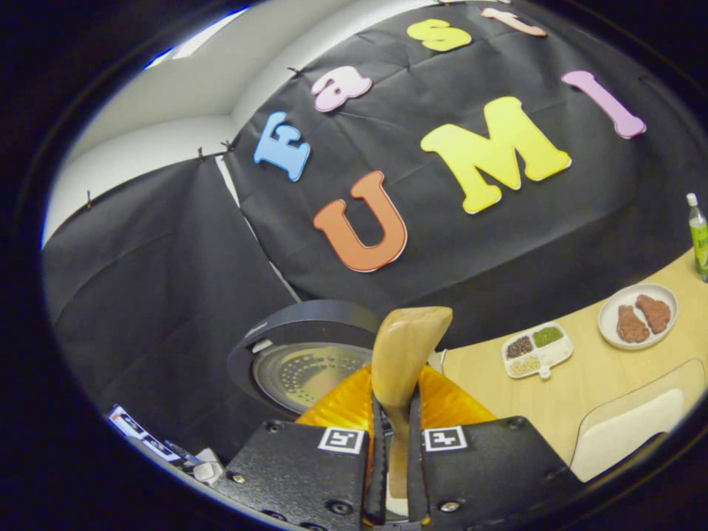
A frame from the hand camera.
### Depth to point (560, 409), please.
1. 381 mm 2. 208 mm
2

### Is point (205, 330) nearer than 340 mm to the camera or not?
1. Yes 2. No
2

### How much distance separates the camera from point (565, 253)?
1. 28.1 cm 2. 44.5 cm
2

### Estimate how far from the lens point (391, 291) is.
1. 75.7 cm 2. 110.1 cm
1

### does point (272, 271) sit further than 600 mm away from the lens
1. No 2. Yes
2

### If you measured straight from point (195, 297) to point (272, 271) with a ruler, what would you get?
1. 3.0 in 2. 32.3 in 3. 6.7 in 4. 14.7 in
4

